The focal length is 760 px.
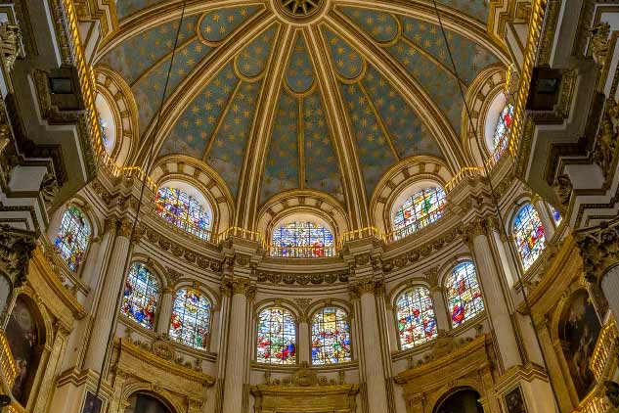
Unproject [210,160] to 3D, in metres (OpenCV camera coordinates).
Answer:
(-3.82, -1.78, 29.44)

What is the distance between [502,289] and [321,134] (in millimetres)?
10988

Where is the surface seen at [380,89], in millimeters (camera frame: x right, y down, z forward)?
(2828, -4599, 30004)

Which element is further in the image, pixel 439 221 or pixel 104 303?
pixel 439 221

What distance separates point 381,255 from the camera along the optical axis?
86.9 ft

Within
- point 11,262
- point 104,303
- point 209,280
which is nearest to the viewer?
point 11,262

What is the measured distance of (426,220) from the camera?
27319mm

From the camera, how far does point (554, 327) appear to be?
66.4 ft

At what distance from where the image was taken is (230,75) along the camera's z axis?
29855mm

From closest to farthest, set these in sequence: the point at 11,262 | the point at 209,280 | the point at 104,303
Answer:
the point at 11,262, the point at 104,303, the point at 209,280

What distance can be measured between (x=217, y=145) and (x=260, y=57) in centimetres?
389

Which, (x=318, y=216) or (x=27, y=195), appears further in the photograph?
(x=318, y=216)

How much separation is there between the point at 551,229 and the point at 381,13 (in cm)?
1204

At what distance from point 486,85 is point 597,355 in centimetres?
1242

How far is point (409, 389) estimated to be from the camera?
74.1ft

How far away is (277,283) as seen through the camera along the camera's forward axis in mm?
26590

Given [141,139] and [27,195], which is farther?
[141,139]

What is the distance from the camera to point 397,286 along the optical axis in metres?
25.8

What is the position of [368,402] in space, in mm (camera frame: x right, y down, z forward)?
(1772, 5914, 22535)

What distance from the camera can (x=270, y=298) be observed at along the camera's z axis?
86.0ft

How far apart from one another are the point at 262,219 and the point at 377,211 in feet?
14.6

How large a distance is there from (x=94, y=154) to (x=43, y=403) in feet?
24.3

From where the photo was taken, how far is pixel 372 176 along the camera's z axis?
97.2 feet
